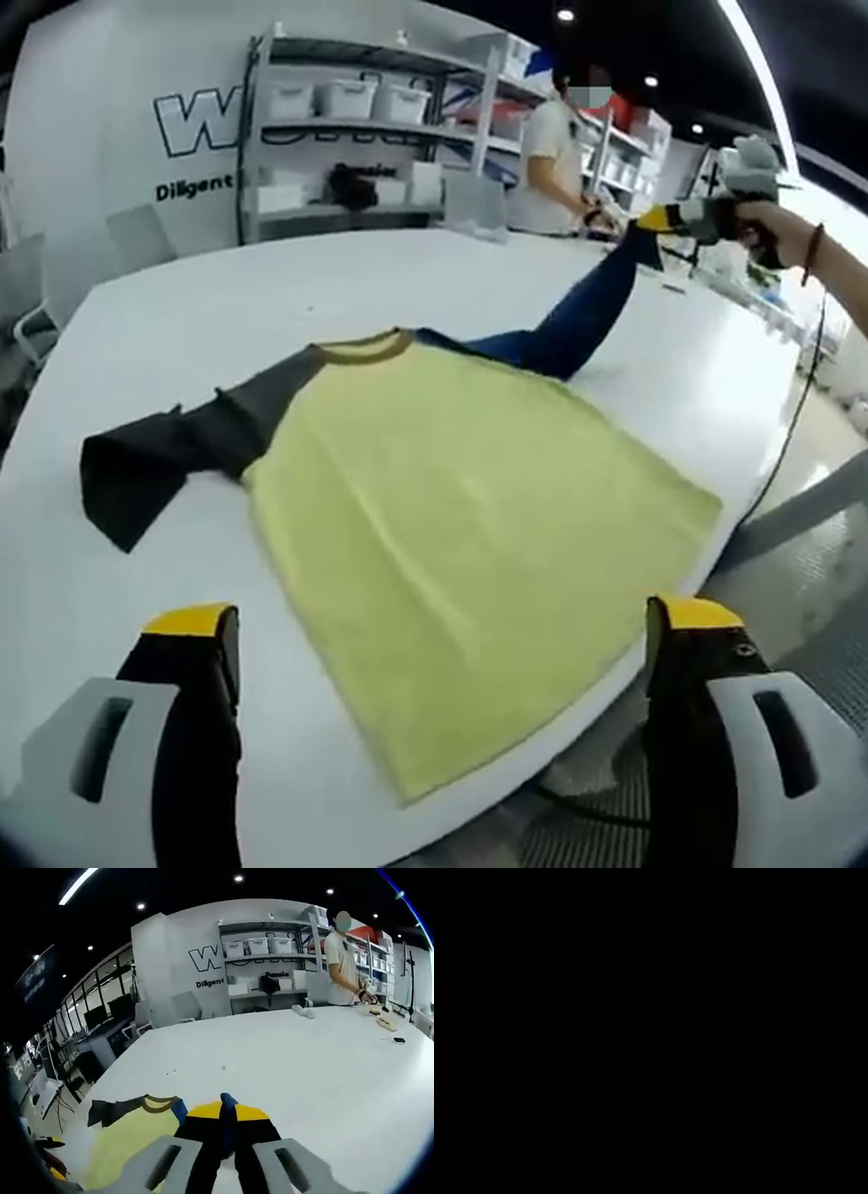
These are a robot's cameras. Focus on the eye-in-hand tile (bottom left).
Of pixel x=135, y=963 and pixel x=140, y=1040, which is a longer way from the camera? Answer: pixel x=135, y=963
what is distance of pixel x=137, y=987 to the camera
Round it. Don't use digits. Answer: two hundred seven centimetres
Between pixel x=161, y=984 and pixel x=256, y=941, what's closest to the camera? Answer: pixel x=256, y=941
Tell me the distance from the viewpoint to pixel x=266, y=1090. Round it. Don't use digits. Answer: thirty-eight centimetres
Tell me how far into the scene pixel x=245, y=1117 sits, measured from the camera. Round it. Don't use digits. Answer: eight centimetres
